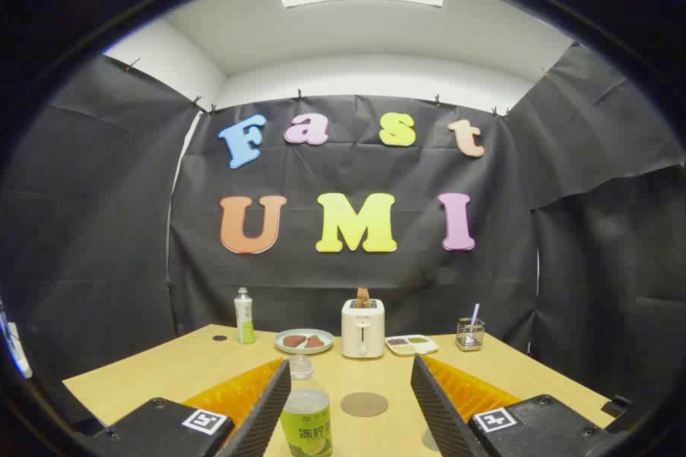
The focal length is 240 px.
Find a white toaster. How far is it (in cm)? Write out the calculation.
Pixel: (361, 341)
Edge pixels: (342, 328), (384, 328)
Size in pixels = 384 - 342 = 42 px
True size ~ 12.0 cm
Distance from the camera = focal length * true size / size in pixels = 240 * 12.0 / 42 = 68.6 cm
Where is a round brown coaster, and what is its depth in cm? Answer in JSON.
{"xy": [361, 403], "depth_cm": 39.4}
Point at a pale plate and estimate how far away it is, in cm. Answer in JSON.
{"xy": [324, 335], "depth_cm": 81.1}
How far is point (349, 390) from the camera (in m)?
0.455
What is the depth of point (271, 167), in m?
1.018
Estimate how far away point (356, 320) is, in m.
0.664
